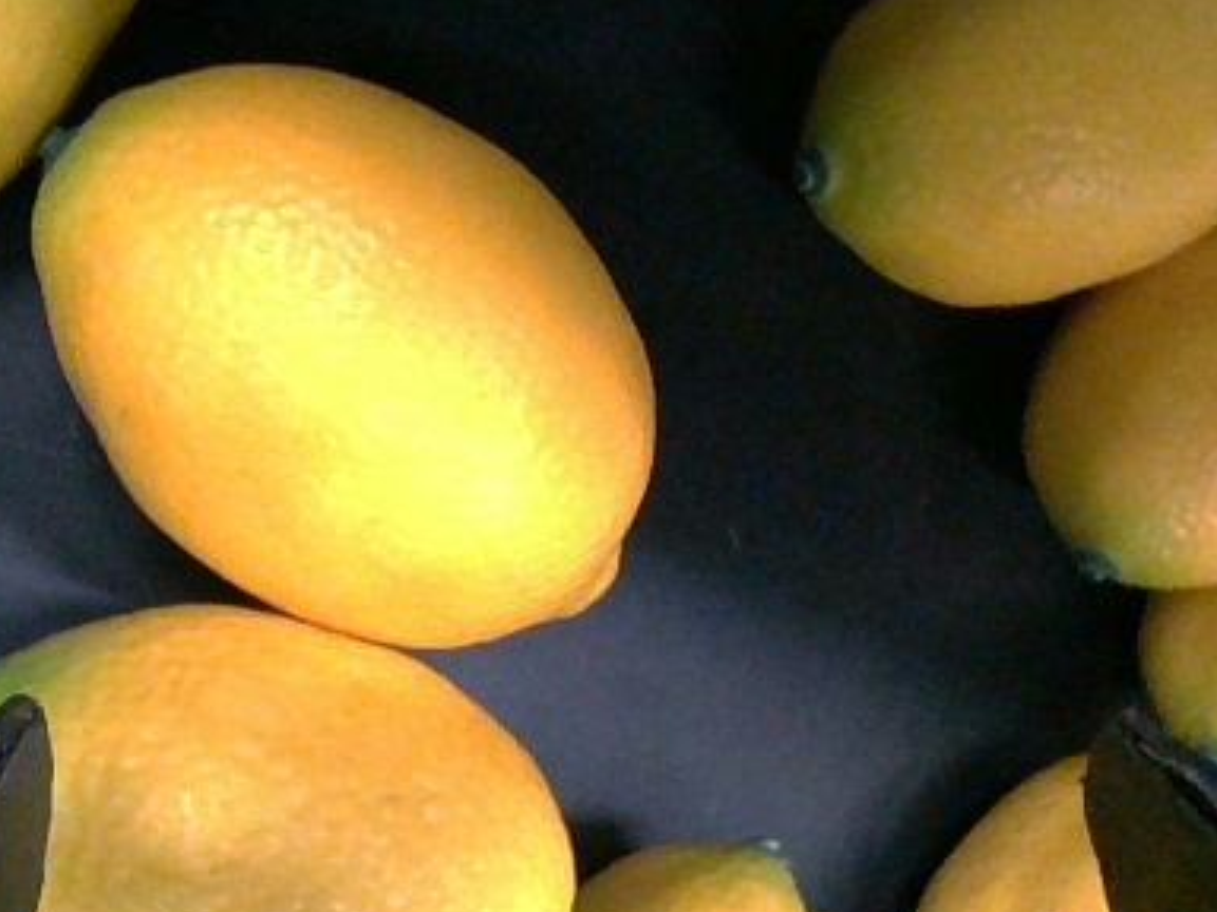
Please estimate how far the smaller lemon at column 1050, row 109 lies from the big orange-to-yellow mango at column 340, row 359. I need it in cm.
~12.2 centimeters

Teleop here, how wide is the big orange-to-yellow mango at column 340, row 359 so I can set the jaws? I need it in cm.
~8.0 centimeters

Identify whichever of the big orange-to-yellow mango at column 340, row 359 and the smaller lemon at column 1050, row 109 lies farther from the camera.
the smaller lemon

